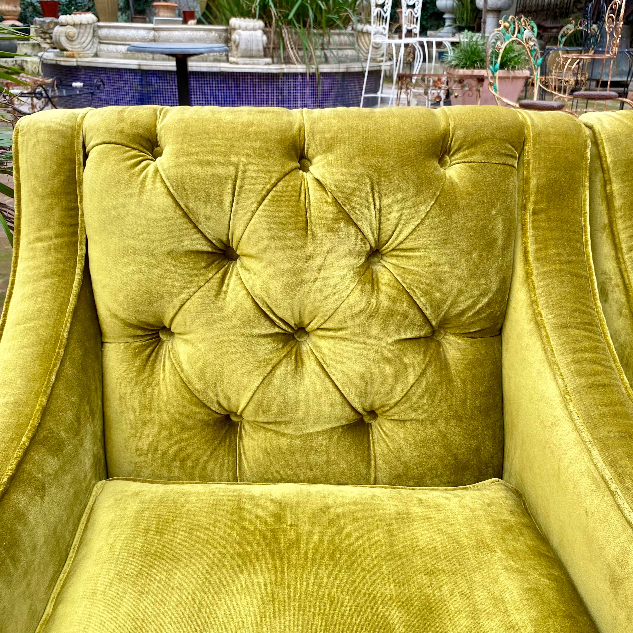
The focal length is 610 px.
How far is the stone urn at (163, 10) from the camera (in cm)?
587.1
